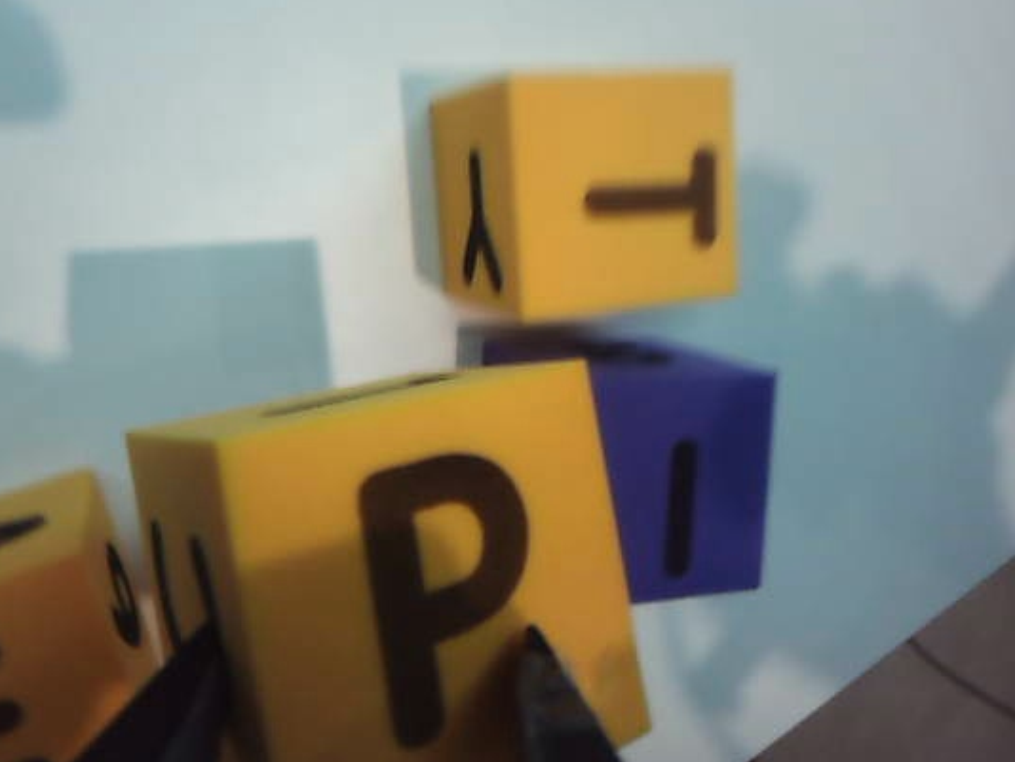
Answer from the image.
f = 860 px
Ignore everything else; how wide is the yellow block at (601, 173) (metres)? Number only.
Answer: 0.047
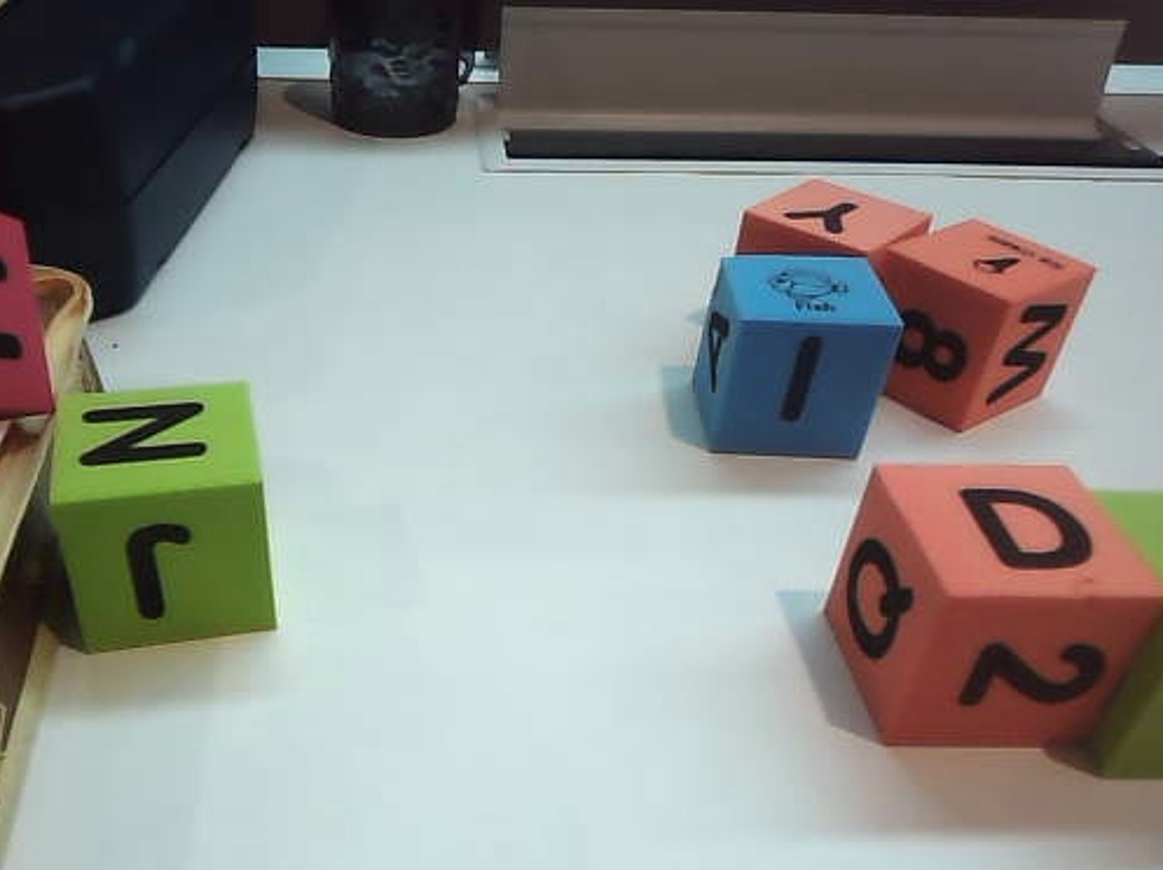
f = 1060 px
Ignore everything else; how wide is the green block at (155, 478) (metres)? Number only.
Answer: 0.050
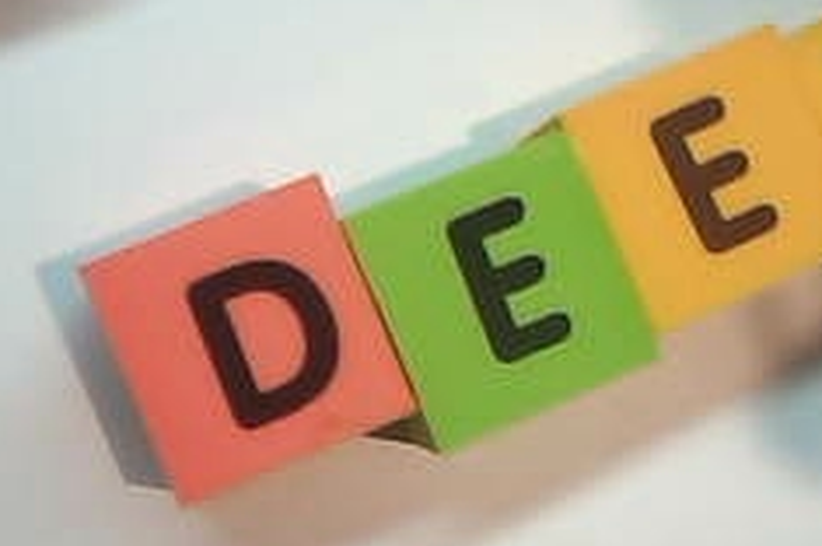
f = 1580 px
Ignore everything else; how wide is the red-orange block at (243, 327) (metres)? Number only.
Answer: 0.049
